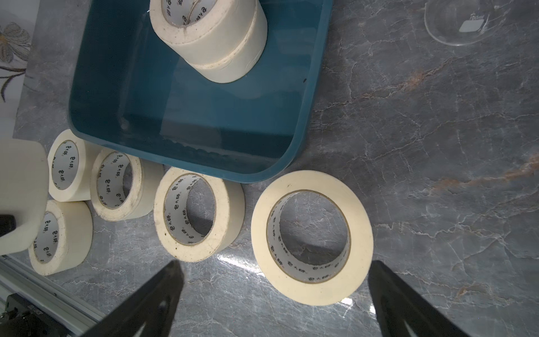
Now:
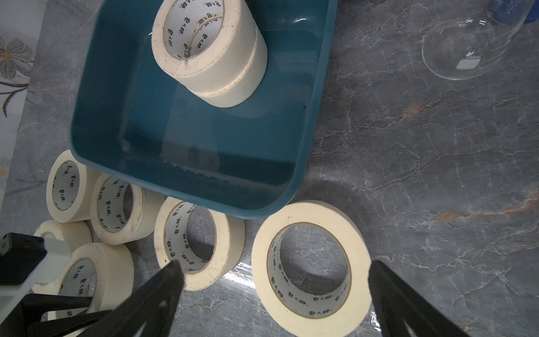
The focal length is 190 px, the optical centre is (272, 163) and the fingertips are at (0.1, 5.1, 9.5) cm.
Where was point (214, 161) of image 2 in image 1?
[214, 137]
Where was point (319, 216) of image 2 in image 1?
[318, 183]
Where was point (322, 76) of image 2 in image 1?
[321, 44]
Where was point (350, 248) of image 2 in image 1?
[350, 214]
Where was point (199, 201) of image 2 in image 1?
[198, 168]
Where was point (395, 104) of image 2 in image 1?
[396, 73]
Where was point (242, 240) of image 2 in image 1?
[242, 214]
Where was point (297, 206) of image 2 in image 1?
[297, 174]
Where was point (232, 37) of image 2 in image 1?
[231, 2]
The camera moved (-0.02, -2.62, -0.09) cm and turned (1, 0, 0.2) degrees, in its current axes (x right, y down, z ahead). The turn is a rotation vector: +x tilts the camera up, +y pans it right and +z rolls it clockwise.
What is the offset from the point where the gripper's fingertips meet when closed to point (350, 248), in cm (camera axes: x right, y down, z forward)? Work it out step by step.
Match in image 1: (350, 214)
Lens distortion: small
Without the rotation = (350, 214) rotated by (-1, 0, -0.2) degrees = (351, 217)
Disparity in y = 217 − 248 = -31 px
Pixels from centre = 217 − 163 = 54 px
Depth = (focal length × move down − pixels from centre × move ahead) / disparity = (190 × (-2.62) − 54 × (-0.09)) / (-31) = (-497.8 − (-4.86)) / (-31) = -492.94 / (-31) = 15.9 cm
Right of the camera ≈ 6.5 cm
Down from the camera ≈ 6.6 cm
Offset = (right, down, depth) − fingertips = (6.5, 6.6, 15.9) − (0.1, 5.1, 9.5) = (6.4, 1.5, 6.4) cm
Between the fingers? no
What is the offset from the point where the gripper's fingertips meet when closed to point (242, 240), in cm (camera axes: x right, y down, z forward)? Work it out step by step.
Match in image 1: (242, 214)
Lens distortion: small, but non-square pixels can throw off triangulation
Estimated depth ≈ 23.5 cm
Right of the camera ≈ -3.7 cm
Down from the camera ≈ 8.8 cm
Offset = (right, down, depth) − fingertips = (-3.7, 8.8, 23.5) − (0.1, 5.1, 9.5) = (-3.8, 3.7, 14.0) cm
Between the fingers? no
